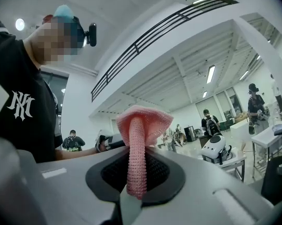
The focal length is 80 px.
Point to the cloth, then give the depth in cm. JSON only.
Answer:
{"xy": [136, 143], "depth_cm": 9.2}

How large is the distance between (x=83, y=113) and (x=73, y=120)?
0.575 m

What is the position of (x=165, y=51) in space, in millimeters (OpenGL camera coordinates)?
(476, 1150, -1198)

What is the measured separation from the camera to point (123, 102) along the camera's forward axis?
3.368 meters

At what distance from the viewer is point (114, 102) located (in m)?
3.221

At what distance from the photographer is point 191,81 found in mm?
2863

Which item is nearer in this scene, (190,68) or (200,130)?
(190,68)

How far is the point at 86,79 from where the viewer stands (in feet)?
11.624

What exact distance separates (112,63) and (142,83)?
69.04 inches

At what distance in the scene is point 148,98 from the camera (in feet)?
11.767

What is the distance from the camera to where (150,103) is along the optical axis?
4.191 m

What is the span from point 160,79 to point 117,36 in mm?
2657

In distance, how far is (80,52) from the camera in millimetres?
2493

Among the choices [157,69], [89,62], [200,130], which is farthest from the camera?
[200,130]

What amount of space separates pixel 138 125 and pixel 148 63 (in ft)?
5.474

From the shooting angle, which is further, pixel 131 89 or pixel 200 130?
pixel 200 130

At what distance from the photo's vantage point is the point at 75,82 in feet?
9.882

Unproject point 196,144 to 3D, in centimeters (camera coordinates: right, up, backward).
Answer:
(336.6, -198.4, -411.3)
